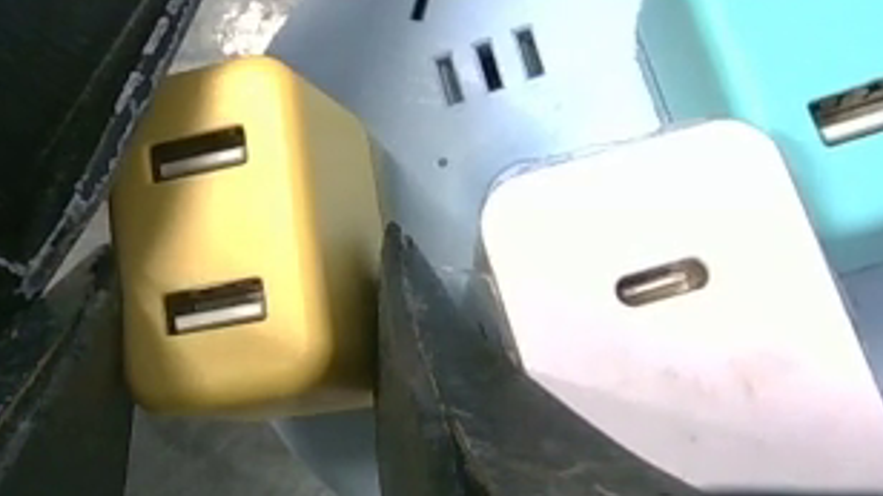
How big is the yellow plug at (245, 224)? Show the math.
True size ≈ 4.0 cm
Edges: (245, 58), (245, 414)
Apparent size = 414 − 58 = 356 px
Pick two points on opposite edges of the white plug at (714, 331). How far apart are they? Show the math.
True size ≈ 2.5 cm
Edges: (556, 395), (836, 283)
Apparent size = √((836 − 556)² + (395 − 283)²) = 302 px
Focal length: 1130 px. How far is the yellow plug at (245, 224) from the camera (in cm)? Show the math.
Depth = focal length × true size ÷ apparent size = 1130 × 4.0 ÷ 356 = 12.7 cm
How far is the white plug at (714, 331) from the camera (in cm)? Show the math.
Depth = focal length × true size ÷ apparent size = 1130 × 2.5 ÷ 302 = 9.4 cm
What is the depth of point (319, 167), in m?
0.13
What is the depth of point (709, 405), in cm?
9.3
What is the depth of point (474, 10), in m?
0.17
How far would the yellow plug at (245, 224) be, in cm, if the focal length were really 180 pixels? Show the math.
Depth = focal length × true size ÷ apparent size = 180 × 4.0 ÷ 356 = 2.0 cm
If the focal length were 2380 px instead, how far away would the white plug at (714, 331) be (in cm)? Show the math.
Depth = focal length × true size ÷ apparent size = 2380 × 2.5 ÷ 302 = 19.7 cm
